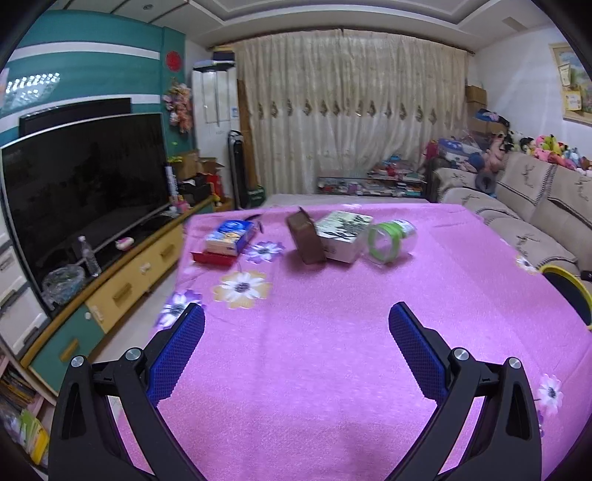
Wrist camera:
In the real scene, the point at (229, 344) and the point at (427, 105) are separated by 3.092 m, point to point.
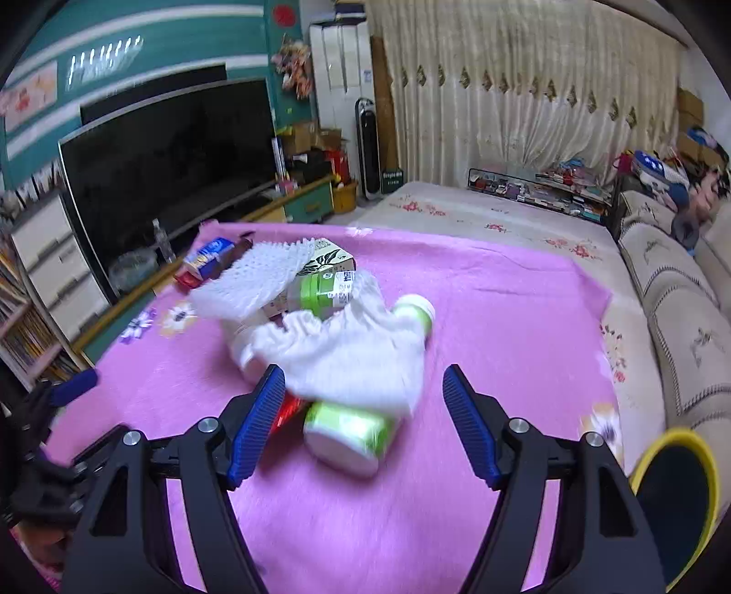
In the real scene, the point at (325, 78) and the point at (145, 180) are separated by 1.701 m, point to point.
